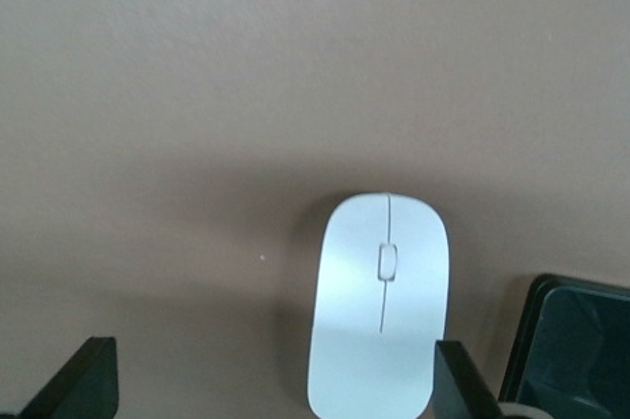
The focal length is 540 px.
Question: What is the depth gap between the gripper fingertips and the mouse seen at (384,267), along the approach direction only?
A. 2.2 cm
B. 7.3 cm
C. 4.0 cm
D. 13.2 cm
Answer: B.

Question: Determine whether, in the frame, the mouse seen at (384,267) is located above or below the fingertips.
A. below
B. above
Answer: B.

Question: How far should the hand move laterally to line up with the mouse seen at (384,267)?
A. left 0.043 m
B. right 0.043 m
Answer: B.

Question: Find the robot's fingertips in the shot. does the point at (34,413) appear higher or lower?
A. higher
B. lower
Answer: B.

